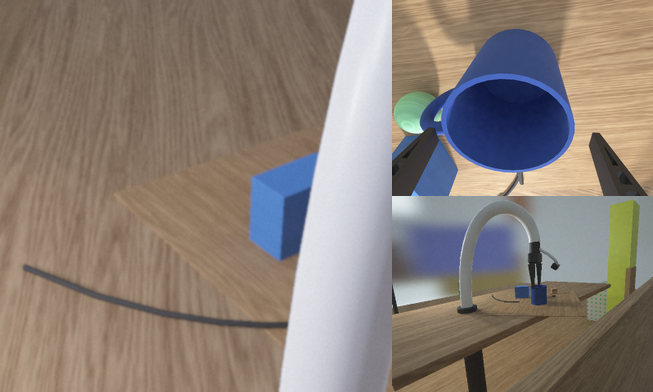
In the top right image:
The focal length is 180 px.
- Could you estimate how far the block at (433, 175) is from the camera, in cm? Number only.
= 22.1
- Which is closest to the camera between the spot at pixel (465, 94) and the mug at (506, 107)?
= spot at pixel (465, 94)
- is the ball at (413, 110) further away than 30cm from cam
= no
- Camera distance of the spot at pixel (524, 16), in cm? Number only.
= 15.6
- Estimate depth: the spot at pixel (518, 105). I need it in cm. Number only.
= 19.7
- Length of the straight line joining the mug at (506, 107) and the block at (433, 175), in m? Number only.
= 0.126
